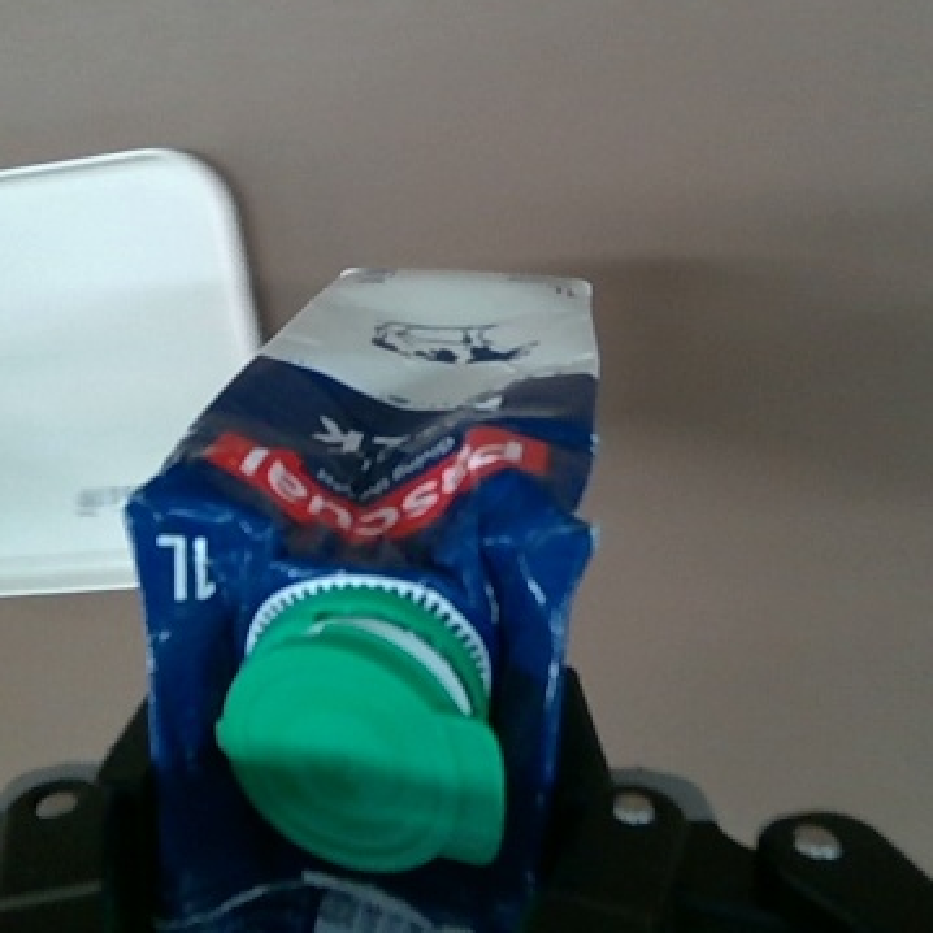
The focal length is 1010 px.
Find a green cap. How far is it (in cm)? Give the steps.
Pixel: (359, 741)
Edges: (359, 578), (359, 869)
Size in pixels = 869 - 578 = 291 px
Real size: about 3.4 cm
Distance = focal length * real size / size in pixels = 1010 * 3.4 / 291 = 11.8 cm
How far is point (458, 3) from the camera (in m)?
0.427
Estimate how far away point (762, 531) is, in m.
0.484
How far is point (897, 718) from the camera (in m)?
0.507
